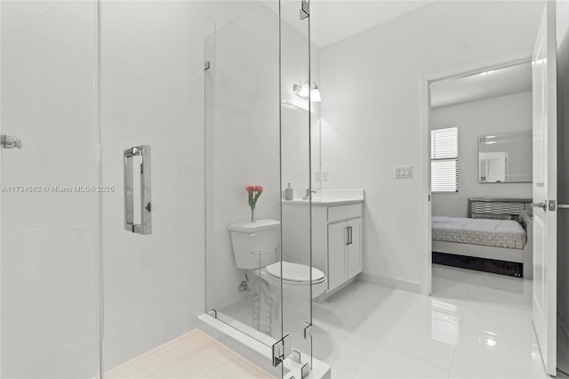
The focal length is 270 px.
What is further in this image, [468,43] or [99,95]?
[468,43]

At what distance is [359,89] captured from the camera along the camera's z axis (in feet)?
9.25

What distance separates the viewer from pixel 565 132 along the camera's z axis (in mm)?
1710

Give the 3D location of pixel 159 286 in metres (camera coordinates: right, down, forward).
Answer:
(-0.63, 0.49, 1.37)

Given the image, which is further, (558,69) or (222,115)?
(558,69)

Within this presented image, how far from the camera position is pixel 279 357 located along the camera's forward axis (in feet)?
3.85

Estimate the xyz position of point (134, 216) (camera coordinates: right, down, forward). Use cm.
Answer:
(-68, 12, 122)

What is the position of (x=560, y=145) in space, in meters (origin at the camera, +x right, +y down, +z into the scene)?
(1.80, -0.29, 1.76)

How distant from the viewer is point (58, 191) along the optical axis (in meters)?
1.12

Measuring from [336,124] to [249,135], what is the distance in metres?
1.82

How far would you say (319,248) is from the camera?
213 centimetres

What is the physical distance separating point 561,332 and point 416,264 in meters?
0.95

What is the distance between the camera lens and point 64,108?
44.2 inches

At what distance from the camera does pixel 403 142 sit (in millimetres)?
2527

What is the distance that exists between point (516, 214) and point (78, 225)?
5.47 m

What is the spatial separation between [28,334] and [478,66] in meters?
3.23

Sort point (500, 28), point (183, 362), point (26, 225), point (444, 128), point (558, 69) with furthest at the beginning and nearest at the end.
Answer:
1. point (444, 128)
2. point (500, 28)
3. point (558, 69)
4. point (183, 362)
5. point (26, 225)

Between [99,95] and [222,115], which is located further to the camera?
[222,115]

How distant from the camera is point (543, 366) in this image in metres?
1.41

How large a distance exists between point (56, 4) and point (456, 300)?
316cm

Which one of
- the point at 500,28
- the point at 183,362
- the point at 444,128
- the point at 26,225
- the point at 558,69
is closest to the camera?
the point at 26,225

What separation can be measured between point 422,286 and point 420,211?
2.21 ft

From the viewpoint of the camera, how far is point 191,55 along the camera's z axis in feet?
4.88
